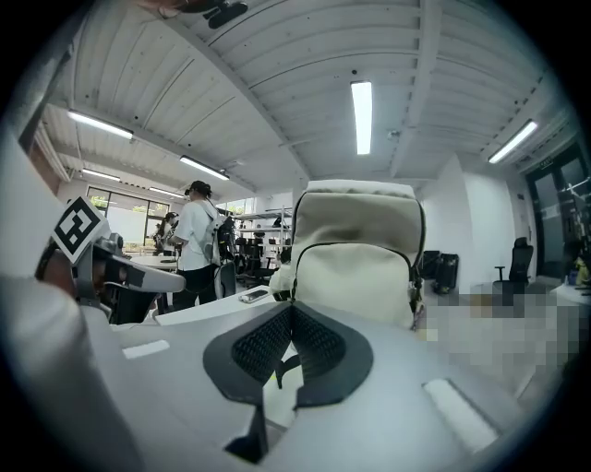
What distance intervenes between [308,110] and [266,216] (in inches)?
104.24

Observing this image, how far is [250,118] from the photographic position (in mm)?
1715

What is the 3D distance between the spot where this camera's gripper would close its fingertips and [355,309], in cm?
18.5

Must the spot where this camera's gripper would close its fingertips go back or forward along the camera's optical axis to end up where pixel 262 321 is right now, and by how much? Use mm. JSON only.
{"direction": "back", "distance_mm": 33}

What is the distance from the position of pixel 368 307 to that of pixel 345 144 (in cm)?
287.3

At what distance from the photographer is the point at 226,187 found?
165.37 inches

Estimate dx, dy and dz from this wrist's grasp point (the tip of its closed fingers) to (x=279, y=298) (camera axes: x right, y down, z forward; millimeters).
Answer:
(-33, 122, 251)

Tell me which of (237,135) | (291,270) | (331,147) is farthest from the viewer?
(331,147)

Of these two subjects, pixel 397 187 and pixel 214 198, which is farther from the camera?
pixel 214 198

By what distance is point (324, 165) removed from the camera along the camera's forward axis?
304.9 cm

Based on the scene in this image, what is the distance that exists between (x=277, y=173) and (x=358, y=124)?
245.8cm

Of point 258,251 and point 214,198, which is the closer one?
point 258,251

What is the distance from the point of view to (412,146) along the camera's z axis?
6.104 feet

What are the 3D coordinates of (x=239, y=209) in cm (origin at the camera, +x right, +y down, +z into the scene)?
(-181.3, -81.3, 442.8)

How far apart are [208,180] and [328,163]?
342.0 centimetres

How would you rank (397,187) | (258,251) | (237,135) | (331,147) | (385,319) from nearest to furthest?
(385,319)
(397,187)
(237,135)
(331,147)
(258,251)

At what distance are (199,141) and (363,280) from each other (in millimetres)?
3258

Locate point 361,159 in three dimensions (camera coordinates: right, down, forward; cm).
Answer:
(147.4, -164.5, 265.4)

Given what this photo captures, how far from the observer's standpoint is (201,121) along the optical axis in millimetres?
1609

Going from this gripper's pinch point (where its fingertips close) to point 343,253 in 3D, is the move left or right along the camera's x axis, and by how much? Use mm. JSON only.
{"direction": "right", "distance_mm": 107}

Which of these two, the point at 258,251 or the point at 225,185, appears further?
the point at 225,185

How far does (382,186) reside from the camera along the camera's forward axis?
25.4cm

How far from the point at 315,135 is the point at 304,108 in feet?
2.007

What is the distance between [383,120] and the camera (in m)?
1.546

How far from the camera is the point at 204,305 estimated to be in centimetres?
46.7

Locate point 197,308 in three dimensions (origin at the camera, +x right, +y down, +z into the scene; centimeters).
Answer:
(-37.1, 28.6, 43.3)

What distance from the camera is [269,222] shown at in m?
4.103
